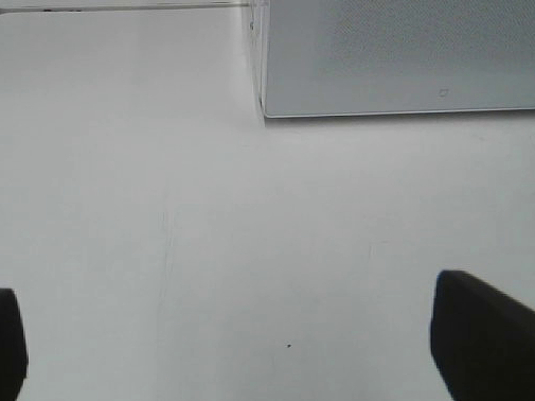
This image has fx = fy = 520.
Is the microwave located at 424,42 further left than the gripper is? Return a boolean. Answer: False
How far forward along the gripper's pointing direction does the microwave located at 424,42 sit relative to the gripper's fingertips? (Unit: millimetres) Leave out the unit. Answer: 383
